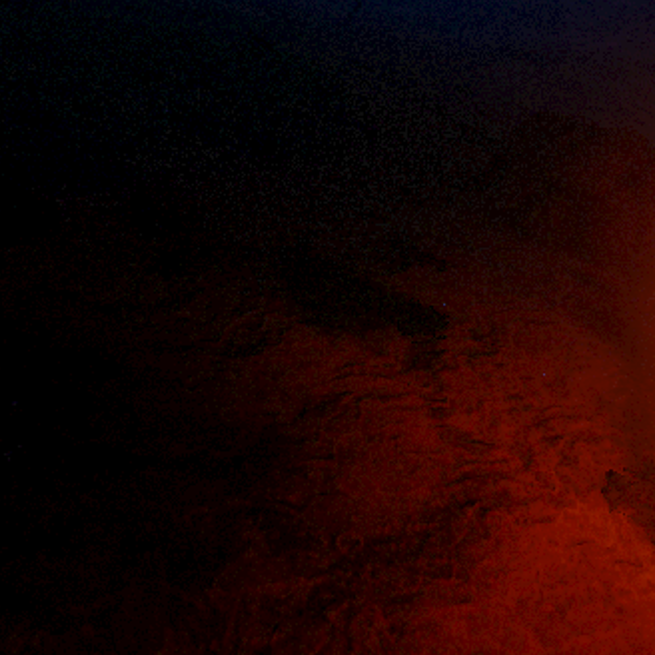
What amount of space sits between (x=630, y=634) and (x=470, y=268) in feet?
16.1

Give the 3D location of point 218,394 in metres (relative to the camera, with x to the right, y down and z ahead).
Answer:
(-0.86, 0.52, 5.31)

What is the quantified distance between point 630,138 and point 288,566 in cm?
855

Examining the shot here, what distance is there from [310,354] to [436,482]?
1703 millimetres

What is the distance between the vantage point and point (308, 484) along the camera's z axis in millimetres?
4728

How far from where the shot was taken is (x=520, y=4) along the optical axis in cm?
2930

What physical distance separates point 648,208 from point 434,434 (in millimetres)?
6185

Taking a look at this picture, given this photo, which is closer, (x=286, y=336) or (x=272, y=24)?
(x=286, y=336)

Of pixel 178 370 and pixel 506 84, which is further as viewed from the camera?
pixel 506 84

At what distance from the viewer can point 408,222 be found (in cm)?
909

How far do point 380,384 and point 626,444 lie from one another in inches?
93.5

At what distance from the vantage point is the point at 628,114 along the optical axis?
18.9m

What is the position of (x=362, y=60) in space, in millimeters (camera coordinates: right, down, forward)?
(1041, -7813, 18017)

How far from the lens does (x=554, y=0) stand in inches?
1137

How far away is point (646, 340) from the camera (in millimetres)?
7681

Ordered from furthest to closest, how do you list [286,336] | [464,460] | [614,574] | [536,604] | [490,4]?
[490,4] > [286,336] > [464,460] > [614,574] > [536,604]

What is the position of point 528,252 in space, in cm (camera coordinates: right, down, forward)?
(297, -112, 916)

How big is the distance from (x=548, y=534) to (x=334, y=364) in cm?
230

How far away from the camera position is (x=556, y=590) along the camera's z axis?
4.42 metres

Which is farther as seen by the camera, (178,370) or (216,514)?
(178,370)

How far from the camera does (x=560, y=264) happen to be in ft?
29.8

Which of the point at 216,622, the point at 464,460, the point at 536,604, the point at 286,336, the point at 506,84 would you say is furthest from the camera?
the point at 506,84

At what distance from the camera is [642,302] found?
8.22 metres
